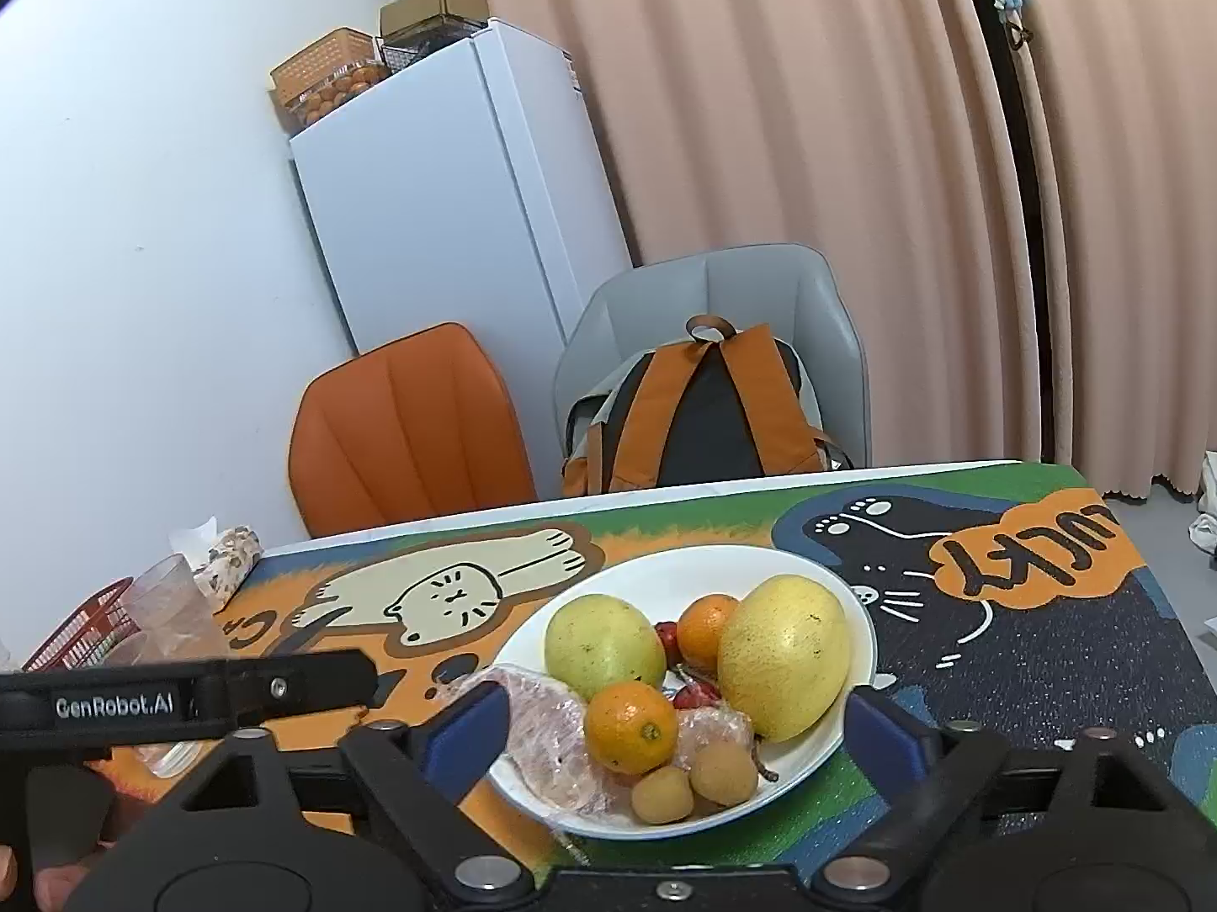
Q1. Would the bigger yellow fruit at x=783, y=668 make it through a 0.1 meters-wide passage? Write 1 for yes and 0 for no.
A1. 1

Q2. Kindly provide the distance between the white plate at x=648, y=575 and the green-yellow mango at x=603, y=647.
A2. Approximately 0.096 meters.

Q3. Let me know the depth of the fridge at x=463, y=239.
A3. Approximately 1.045 meters.

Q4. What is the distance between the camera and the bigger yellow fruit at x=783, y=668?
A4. Approximately 0.263 meters.

